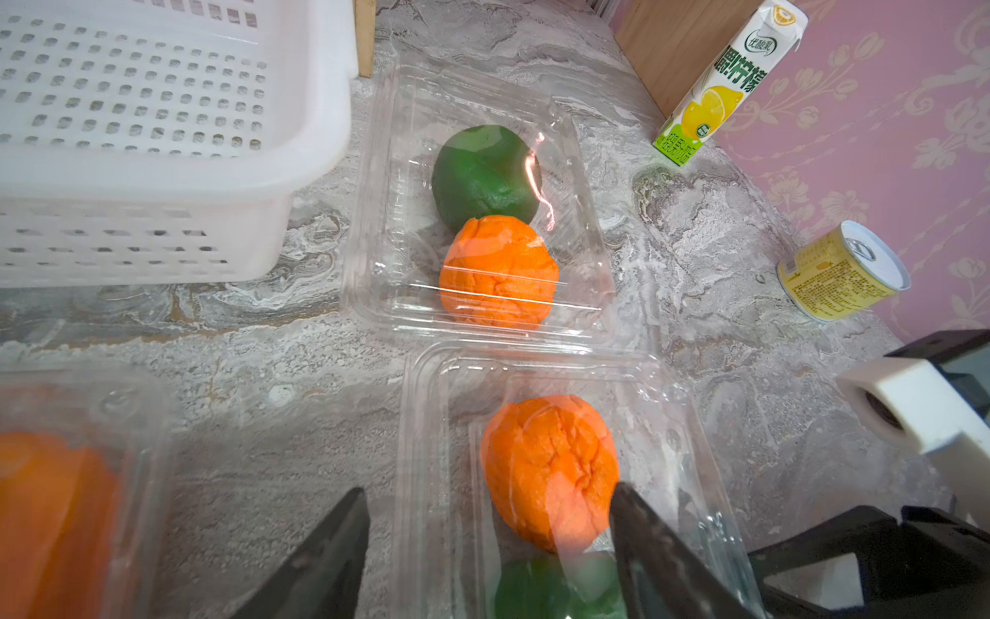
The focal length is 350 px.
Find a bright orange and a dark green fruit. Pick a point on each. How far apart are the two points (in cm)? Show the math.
Bright orange: pixel (548, 448), depth ~ 15.1 cm
Dark green fruit: pixel (479, 179), depth ~ 20.7 cm
Gap across the image ~ 13.2 cm
Depth gap = 20.7 - 15.1 = 5.6 cm
Straight-line distance = sqrt(gap across the image**2 + depth gap**2) = sqrt(13.2**2 + 5.6**2) = 14.3 cm
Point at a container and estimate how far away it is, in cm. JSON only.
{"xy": [459, 549], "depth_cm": 16.3}
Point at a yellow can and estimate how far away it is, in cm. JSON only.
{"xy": [847, 272], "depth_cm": 31.6}
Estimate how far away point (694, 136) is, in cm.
38.1
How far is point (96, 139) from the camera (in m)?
0.188
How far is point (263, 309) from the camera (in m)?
0.183
